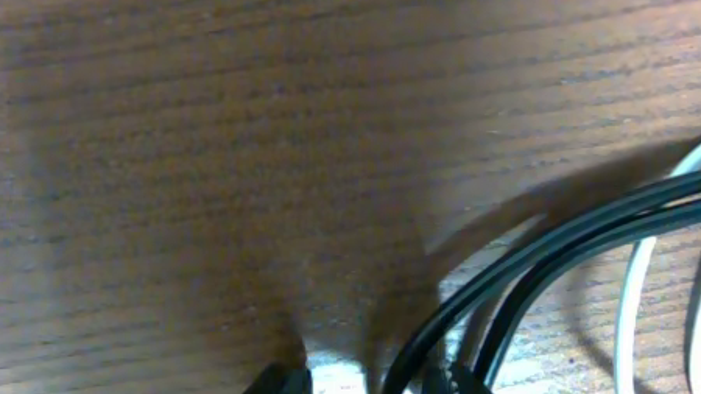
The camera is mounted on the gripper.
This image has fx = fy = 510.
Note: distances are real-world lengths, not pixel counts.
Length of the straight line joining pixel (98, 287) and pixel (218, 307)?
2.0 cm
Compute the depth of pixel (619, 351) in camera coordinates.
10.0 cm
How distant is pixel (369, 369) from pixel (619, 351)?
5.1 cm
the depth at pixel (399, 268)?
9.3 cm
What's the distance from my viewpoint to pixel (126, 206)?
8.5 cm
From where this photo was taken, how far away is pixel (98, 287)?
8.8 cm
